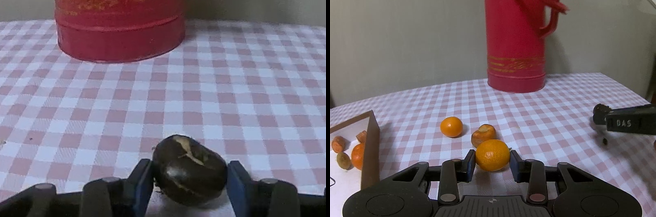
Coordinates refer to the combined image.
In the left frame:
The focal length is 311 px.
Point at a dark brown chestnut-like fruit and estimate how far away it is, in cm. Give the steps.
Location: (190, 171)
Endpoints: (153, 151), (221, 193)
Size in pixels = √((221 - 153)² + (193 - 151)²) = 80 px
Real size ≈ 3.7 cm
Depth = focal length × real size / size in pixels = 311 × 3.7 / 80 = 14.4 cm
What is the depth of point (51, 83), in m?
0.270
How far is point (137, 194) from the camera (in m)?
0.103
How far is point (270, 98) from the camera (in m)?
0.270
